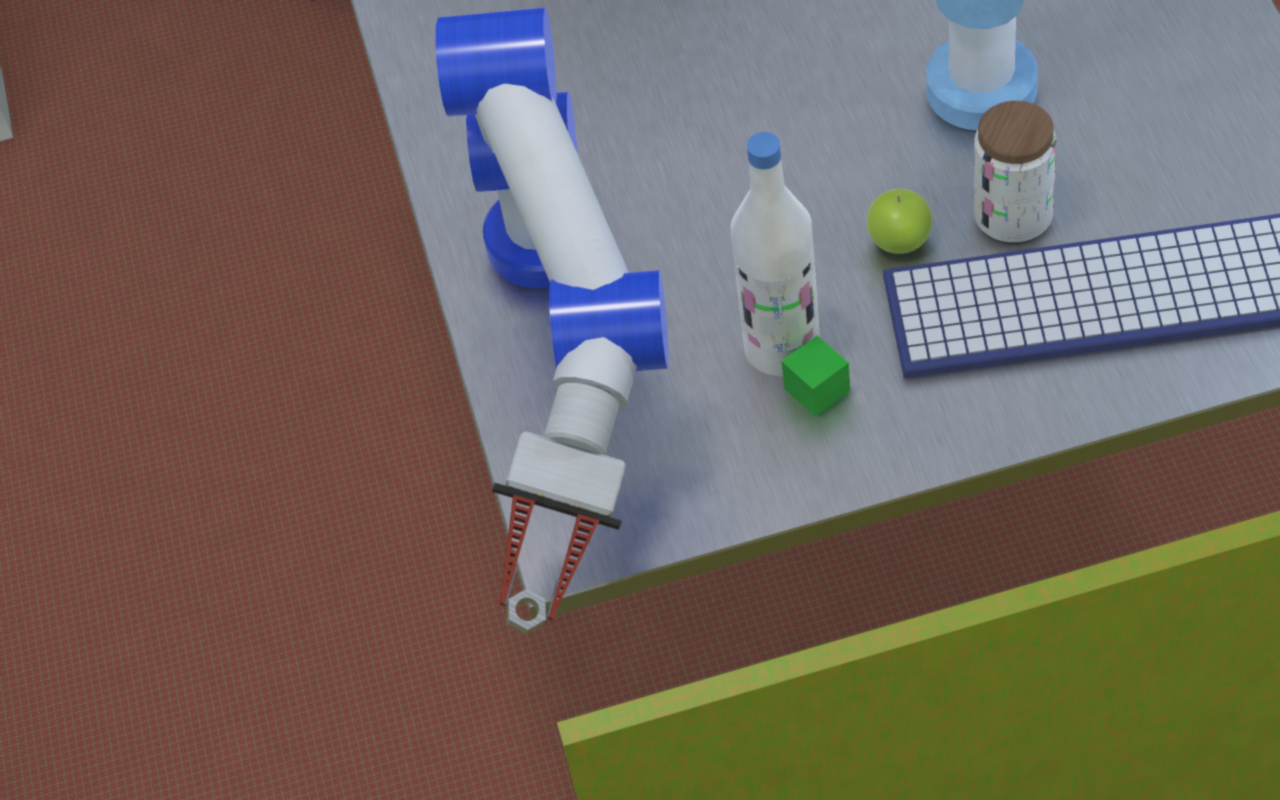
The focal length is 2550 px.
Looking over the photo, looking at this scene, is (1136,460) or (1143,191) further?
(1136,460)

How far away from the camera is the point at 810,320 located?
2464mm

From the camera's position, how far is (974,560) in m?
3.208

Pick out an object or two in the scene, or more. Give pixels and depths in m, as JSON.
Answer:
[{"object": "nut", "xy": [531, 599], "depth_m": 2.215}, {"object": "bottle", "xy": [773, 262], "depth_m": 2.367}]

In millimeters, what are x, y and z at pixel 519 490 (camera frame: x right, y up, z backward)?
(-106, -80, -2244)

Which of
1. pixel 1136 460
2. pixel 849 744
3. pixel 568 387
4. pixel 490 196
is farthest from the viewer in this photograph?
pixel 1136 460

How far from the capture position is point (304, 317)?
3.550 m

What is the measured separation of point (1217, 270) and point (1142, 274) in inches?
2.88

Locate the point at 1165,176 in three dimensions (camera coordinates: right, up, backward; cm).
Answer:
(53.9, 22.9, -261.0)

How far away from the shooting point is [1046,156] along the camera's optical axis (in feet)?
8.164

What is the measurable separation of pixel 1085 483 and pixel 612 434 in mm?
975

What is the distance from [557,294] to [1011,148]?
0.500 meters

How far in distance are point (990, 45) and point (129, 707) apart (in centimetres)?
139.2

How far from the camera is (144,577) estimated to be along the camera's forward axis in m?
3.322

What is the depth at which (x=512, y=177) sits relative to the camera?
2307mm

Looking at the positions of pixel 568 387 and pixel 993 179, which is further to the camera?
pixel 993 179

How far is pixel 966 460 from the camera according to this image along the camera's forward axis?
7.976 feet

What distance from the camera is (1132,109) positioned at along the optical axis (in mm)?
2667
